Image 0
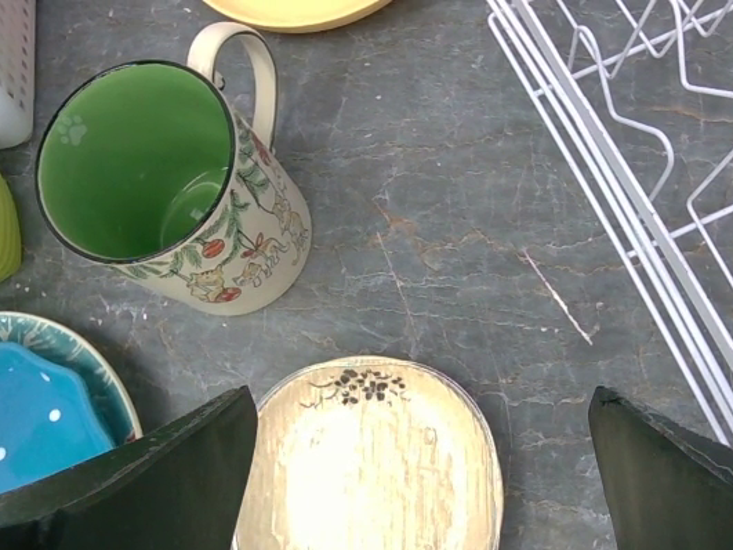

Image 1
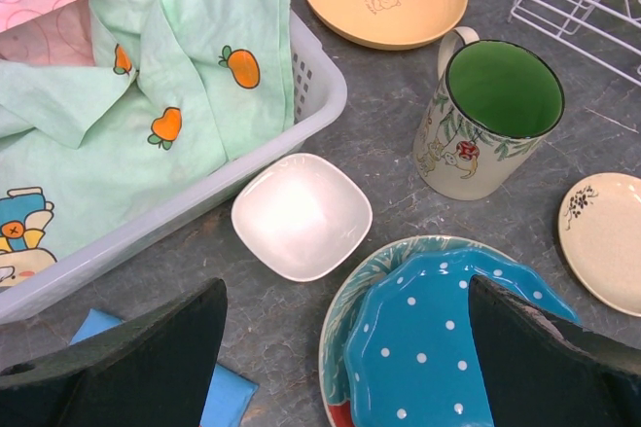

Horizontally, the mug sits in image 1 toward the right.
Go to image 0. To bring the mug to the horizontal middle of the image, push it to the right.
